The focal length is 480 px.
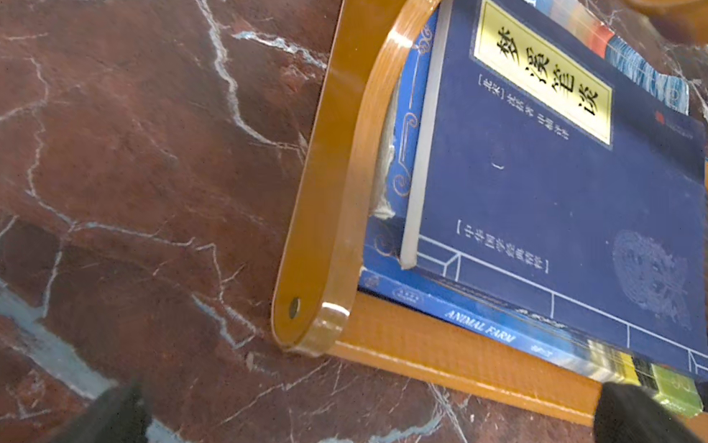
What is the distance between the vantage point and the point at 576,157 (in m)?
0.215

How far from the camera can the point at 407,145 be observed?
0.552 feet

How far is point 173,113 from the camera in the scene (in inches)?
6.85

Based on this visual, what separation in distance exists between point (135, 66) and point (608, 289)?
208 millimetres

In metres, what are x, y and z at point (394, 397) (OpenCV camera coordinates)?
(0.016, 0.062, 0.201)

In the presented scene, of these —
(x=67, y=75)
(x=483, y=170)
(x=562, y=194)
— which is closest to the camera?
(x=67, y=75)

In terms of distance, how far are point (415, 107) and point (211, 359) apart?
10.5 cm

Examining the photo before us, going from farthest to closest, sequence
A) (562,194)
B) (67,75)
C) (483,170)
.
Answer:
(562,194), (483,170), (67,75)

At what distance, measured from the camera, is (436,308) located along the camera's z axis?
18.3 cm

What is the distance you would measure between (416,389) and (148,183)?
127 mm

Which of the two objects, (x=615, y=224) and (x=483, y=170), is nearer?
(x=483, y=170)

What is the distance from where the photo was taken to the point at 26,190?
0.148m

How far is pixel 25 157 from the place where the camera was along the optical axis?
148mm

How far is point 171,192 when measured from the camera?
169 millimetres

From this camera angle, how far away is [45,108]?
0.502 ft

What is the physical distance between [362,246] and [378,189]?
0.80 inches

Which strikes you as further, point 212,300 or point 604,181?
point 604,181

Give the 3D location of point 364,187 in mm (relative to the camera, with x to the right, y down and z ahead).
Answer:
(4, -11, 160)

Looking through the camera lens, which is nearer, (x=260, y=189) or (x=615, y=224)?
(x=260, y=189)

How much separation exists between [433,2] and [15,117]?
0.454ft

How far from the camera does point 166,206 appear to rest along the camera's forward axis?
0.550 ft

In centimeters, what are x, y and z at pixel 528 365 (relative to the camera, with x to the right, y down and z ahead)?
(7.2, 5.4, 20.9)

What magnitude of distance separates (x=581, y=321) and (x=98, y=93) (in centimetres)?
19.7
